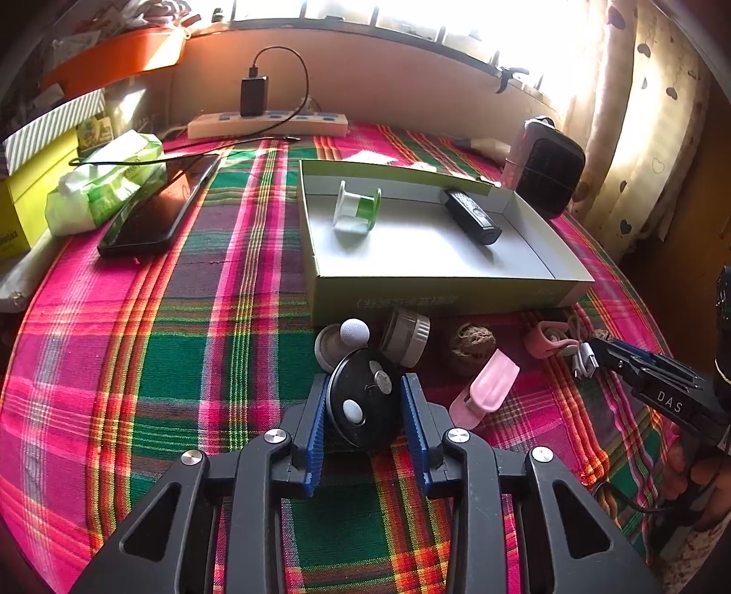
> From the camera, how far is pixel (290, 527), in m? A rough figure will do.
0.09 m.
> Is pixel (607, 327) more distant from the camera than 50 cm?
No.
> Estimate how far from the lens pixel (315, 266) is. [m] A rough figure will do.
0.12 m.
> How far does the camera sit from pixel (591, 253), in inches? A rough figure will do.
13 in.
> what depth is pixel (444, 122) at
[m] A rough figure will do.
0.50 m.
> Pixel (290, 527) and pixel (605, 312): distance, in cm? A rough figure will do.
35 cm.
